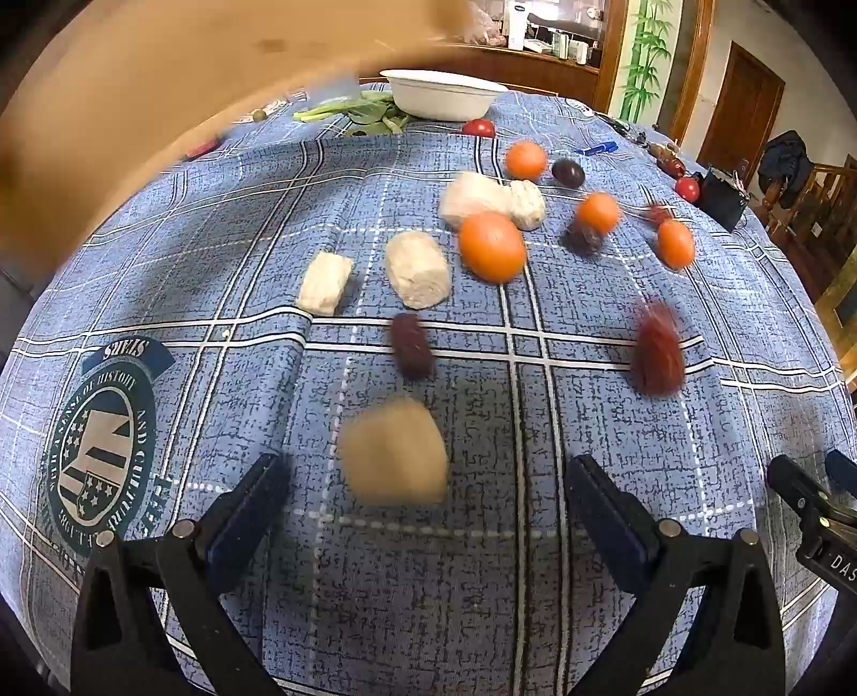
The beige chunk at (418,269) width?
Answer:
1.0 in
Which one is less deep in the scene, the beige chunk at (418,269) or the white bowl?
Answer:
the beige chunk
